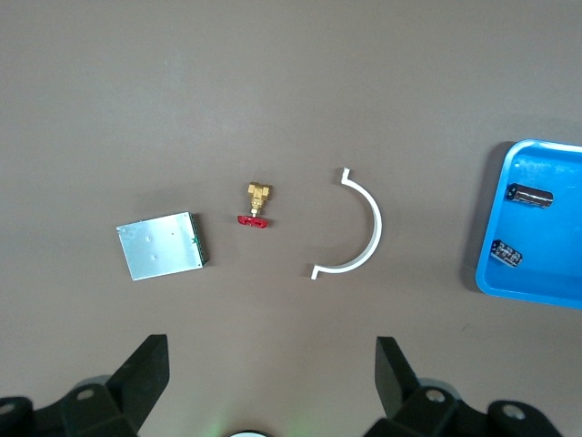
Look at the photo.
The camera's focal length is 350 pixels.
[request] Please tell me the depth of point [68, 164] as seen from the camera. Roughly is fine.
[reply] roughly 62 cm
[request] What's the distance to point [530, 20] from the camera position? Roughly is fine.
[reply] roughly 55 cm
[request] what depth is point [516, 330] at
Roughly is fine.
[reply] roughly 64 cm
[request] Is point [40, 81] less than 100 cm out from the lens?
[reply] yes
